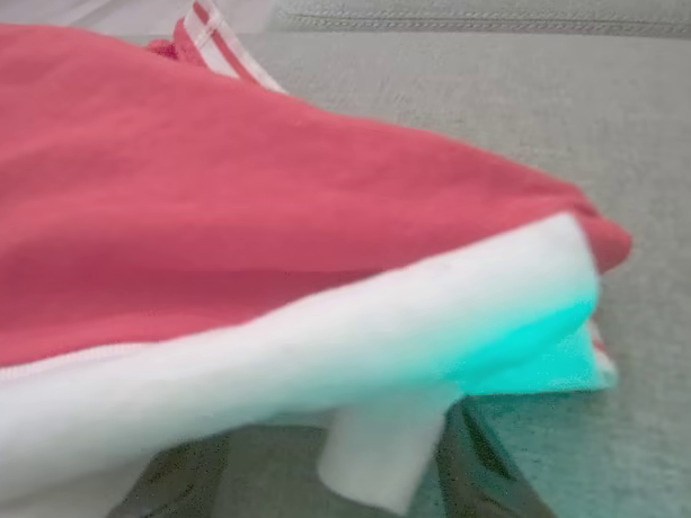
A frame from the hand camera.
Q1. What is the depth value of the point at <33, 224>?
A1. roughly 12.7cm

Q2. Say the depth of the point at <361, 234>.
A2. roughly 11.4cm

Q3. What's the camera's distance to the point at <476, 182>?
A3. roughly 12.0cm

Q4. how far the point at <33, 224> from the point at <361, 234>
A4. roughly 7.6cm

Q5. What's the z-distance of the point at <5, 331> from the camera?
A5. roughly 12.1cm

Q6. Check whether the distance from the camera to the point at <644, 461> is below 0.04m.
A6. no

